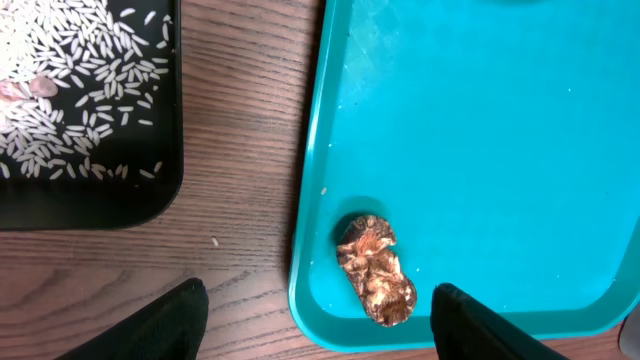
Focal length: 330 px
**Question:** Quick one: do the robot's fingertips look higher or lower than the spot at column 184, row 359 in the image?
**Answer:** Higher

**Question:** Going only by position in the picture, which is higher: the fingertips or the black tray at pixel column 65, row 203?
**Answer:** The black tray at pixel column 65, row 203

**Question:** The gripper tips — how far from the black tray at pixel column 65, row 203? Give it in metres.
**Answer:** 0.125 metres

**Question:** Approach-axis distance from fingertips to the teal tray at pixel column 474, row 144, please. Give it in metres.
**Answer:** 0.126 metres

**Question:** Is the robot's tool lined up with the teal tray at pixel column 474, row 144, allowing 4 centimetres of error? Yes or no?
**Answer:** No

